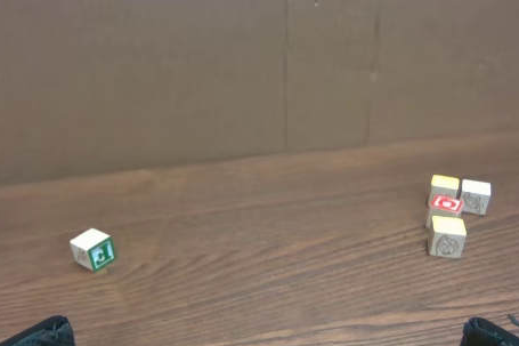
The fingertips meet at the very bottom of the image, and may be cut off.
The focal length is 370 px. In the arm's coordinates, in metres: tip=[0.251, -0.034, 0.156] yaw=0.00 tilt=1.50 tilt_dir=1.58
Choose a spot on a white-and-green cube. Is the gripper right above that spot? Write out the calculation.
White-and-green cube: pixel (91, 248)
Going straight down, the gripper lands: below the image
Error right in the image ≈ -0.174 m
Error up in the image ≈ 0.231 m
Image right, in the arm's axes = (cos(yaw), sin(yaw)) = (cos(0.00), sin(0.00)) = (1.000, 0.000)
Image up, in the arm's axes = (-sin(yaw), cos(yaw)) = (0.000, 1.000)
Move = error right × image right + error up × image up = -0.174 × (1.000, 0.000) + 0.231 × (0.000, 1.000) = (-0.174, 0.231) m
Target = tip + move = (0.251, -0.034) + (-0.174, 0.231) = (0.077, 0.197) m
Distance to move = √((-0.174)² + 0.231²) = 0.289 m
Lined up (within 0.02 m)? 0.289 ≥ 0.02, so no
